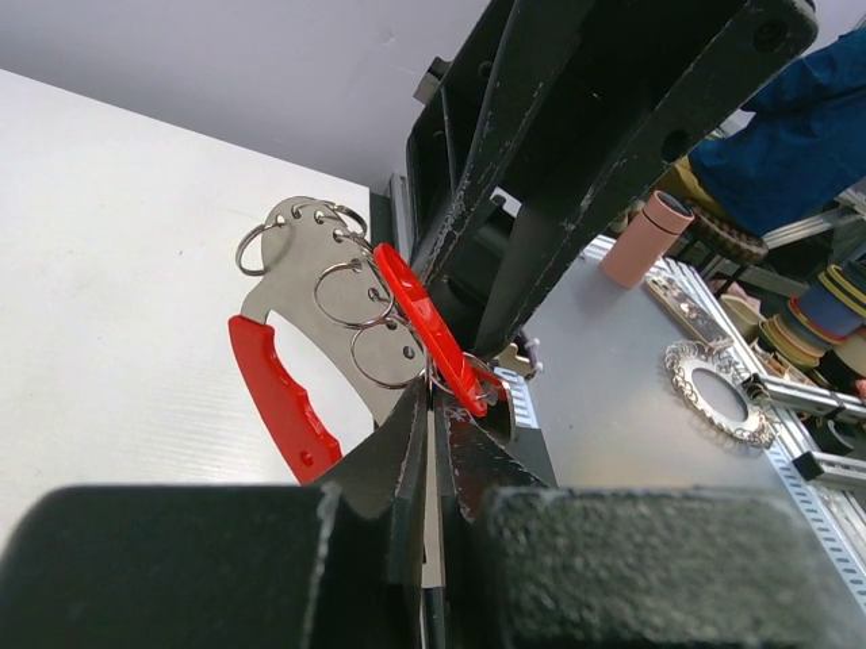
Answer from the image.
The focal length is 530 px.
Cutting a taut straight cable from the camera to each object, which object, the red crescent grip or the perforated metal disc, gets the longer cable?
The perforated metal disc
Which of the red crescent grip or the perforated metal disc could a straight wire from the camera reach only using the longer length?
The perforated metal disc
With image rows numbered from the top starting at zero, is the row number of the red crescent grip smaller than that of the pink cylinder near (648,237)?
No
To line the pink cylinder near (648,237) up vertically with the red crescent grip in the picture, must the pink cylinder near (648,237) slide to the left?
Yes
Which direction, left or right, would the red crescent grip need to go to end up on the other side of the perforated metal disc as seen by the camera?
Right
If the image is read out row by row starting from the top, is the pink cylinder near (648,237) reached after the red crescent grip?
No
